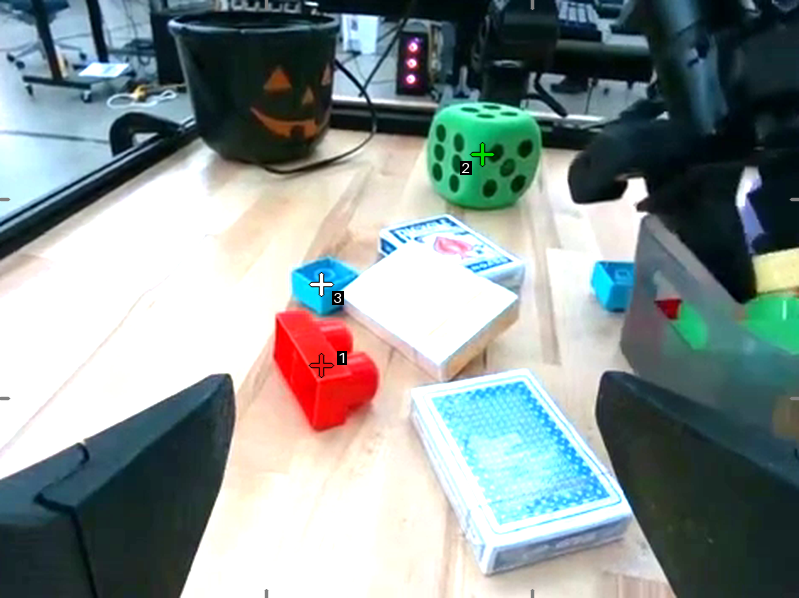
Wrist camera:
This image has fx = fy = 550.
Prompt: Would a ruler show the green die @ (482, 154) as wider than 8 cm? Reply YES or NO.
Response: YES

